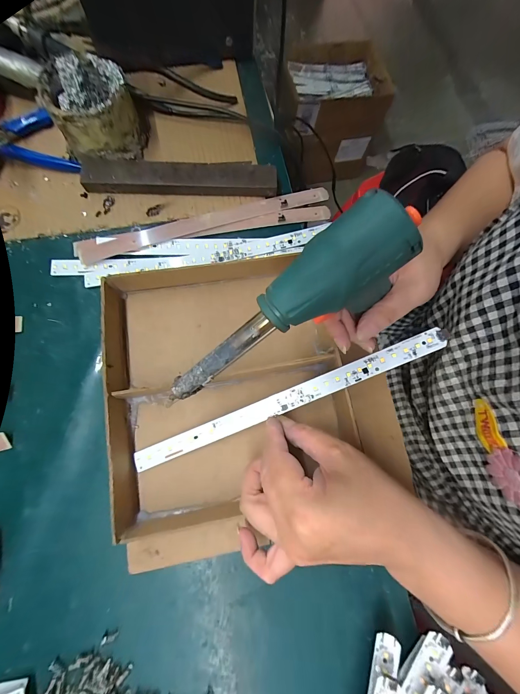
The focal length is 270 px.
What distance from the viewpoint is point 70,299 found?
28.0 centimetres

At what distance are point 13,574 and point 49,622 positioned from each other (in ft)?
0.16

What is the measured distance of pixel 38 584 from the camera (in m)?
0.23

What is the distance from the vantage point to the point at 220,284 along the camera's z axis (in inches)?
10.94

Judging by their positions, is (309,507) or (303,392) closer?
(309,507)

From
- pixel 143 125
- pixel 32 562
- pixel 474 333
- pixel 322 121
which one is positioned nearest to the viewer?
pixel 474 333

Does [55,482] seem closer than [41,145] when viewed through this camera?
Yes

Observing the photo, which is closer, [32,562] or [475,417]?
[475,417]

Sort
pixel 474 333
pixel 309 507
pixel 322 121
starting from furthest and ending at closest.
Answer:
pixel 322 121
pixel 474 333
pixel 309 507

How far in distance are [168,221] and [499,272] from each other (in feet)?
0.99

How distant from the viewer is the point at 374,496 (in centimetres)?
17.0

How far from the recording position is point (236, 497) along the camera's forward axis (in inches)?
9.53

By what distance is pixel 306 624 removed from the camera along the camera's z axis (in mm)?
229

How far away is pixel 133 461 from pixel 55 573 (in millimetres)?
105

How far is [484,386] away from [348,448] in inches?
4.15

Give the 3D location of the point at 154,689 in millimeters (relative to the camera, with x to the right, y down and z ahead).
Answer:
(-81, 265, 213)

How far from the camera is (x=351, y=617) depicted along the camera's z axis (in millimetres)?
231

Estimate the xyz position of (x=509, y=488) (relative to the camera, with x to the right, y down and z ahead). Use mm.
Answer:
(170, 96, 187)

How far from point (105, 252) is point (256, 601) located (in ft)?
1.15

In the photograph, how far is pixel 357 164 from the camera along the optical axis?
1188mm

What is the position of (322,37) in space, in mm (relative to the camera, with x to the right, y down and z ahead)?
(334, -1653, 1467)

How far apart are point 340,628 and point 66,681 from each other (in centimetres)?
21.5

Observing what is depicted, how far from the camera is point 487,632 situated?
166 mm
